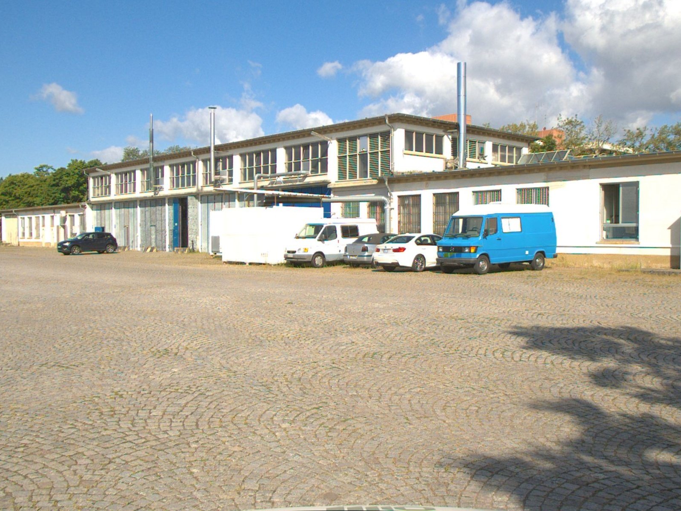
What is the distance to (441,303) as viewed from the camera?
48.0 ft

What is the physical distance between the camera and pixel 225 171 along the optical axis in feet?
160

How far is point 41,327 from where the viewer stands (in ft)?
36.0

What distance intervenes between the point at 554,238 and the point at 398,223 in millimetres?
10478

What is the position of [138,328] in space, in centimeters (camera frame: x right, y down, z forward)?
(-315, 108, 1076)

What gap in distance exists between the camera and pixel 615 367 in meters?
8.48

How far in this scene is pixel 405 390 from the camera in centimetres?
726

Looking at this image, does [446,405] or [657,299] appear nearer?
[446,405]

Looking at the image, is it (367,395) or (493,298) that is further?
(493,298)

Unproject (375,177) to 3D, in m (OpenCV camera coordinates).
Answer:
(1.86, -3.93, 36.19)

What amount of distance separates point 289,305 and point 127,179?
164 ft

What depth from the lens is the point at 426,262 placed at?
26667mm

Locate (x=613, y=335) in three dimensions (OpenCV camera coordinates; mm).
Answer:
(4312, 1206, 10861)

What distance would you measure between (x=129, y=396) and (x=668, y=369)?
6.27 m

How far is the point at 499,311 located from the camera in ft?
44.9

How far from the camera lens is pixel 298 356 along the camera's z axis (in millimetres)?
8829

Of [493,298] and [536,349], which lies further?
[493,298]

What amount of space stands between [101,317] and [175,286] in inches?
277

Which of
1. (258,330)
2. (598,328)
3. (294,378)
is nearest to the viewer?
(294,378)

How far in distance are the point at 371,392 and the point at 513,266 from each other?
2196 cm

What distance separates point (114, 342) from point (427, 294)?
8598 mm

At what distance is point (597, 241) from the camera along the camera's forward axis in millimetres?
27743

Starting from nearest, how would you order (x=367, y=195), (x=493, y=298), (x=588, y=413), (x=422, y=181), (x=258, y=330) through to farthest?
(x=588, y=413) < (x=258, y=330) < (x=493, y=298) < (x=422, y=181) < (x=367, y=195)
